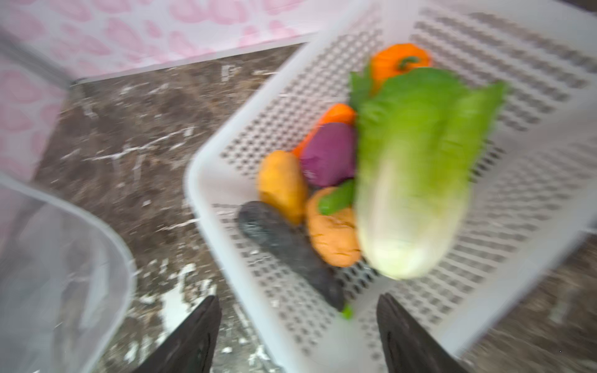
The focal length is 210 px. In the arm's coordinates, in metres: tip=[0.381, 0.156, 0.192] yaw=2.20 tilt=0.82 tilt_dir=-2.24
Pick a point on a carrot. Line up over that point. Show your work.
Carrot: at (340, 113)
Spot straight below the gripper: (331, 279)
Error right in the image ≈ 0.023 m
Error up in the image ≈ 0.186 m
Image right, in the arm's axes = (cos(yaw), sin(yaw)) = (cos(2.20), sin(2.20)) = (-0.589, 0.808)
Image up, in the arm's axes = (-sin(yaw), cos(yaw)) = (-0.808, -0.589)
Move = error right × image right + error up × image up = 0.023 × (-0.589, 0.808) + 0.186 × (-0.808, -0.589) = (-0.164, -0.091) m
New position = tip + move = (0.381, 0.156) + (-0.164, -0.091) = (0.217, 0.065) m
Length of the move = √((-0.164)² + (-0.091)²) = 0.188 m
Lined up before moving (within 0.02 m)? 0.188 ≥ 0.02, so no
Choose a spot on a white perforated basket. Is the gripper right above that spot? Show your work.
White perforated basket: at (527, 43)
Spot straight below the gripper: (331, 279)
Error right in the image ≈ 0.196 m
Error up in the image ≈ 0.196 m
Image right, in the arm's axes = (cos(yaw), sin(yaw)) = (cos(2.20), sin(2.20)) = (-0.589, 0.808)
Image up, in the arm's axes = (-sin(yaw), cos(yaw)) = (-0.808, -0.589)
Move = error right × image right + error up × image up = 0.196 × (-0.589, 0.808) + 0.196 × (-0.808, -0.589) = (-0.274, 0.043) m
New position = tip + move = (0.381, 0.156) + (-0.274, 0.043) = (0.107, 0.199) m
Length of the move = √((-0.274)² + 0.043²) = 0.277 m
Lined up (within 0.02 m)? 0.277 ≥ 0.02, so no
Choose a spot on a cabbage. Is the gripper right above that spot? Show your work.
Cabbage: at (423, 125)
Spot straight below the gripper: (331, 279)
Error right in the image ≈ 0.091 m
Error up in the image ≈ 0.118 m
Image right, in the arm's axes = (cos(yaw), sin(yaw)) = (cos(2.20), sin(2.20)) = (-0.589, 0.808)
Image up, in the arm's axes = (-sin(yaw), cos(yaw)) = (-0.808, -0.589)
Move = error right × image right + error up × image up = 0.091 × (-0.589, 0.808) + 0.118 × (-0.808, -0.589) = (-0.149, 0.004) m
New position = tip + move = (0.381, 0.156) + (-0.149, 0.004) = (0.232, 0.160) m
Length of the move = √((-0.149)² + 0.004²) = 0.149 m
Lined up (within 0.02 m)? 0.149 ≥ 0.02, so no
